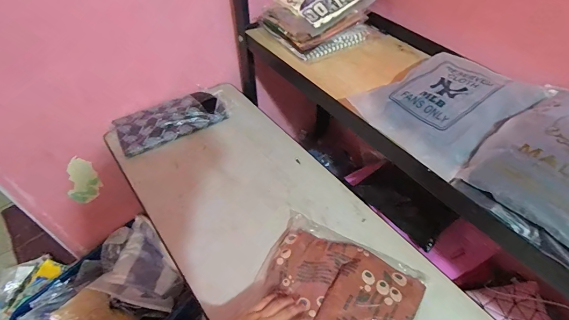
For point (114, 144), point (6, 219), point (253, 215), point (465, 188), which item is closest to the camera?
point (465, 188)

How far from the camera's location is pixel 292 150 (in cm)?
94.1

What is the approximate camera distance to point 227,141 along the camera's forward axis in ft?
3.139

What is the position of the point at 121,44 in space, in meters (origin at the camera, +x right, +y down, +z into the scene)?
(-0.451, -0.319, 0.925)

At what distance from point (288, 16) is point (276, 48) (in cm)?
9.1

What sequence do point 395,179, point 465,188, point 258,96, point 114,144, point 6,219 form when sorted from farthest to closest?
point 6,219, point 258,96, point 395,179, point 114,144, point 465,188

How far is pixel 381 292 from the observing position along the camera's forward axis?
651mm

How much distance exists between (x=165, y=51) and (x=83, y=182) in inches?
19.21

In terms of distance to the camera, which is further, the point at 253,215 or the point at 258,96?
the point at 258,96

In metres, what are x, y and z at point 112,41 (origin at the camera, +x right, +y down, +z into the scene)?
(-0.455, -0.314, 0.885)

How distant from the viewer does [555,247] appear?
0.531m

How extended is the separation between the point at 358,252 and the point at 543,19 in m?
0.751

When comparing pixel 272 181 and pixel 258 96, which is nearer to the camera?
pixel 272 181

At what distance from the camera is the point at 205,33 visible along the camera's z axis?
1.085 metres

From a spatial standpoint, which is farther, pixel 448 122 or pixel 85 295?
pixel 85 295

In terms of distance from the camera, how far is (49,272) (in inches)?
52.79

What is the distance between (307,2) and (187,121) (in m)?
0.476

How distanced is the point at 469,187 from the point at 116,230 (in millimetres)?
1134

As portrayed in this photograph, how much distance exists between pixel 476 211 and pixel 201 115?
899 millimetres

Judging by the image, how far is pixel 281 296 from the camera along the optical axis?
623 millimetres

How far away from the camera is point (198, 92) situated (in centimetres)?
108.0

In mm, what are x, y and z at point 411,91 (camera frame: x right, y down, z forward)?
(281, -153, 734)

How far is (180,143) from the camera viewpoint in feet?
3.183
